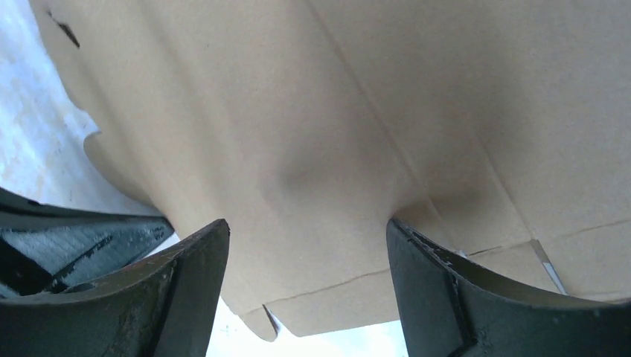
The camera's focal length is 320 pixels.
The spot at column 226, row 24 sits 5.9 inches from the camera.
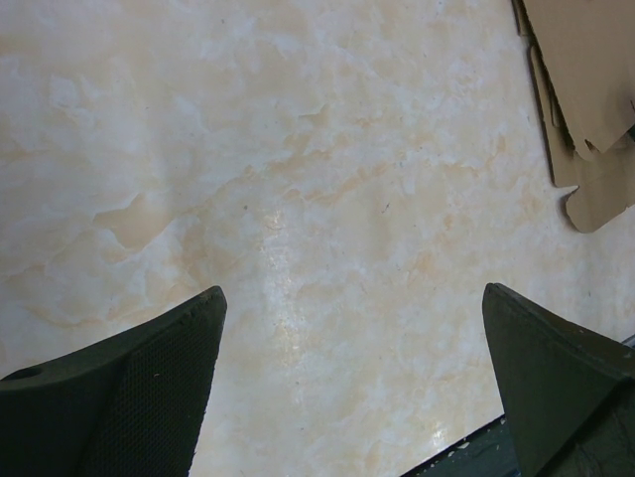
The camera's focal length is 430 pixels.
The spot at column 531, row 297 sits 17.7 inches from the camera.
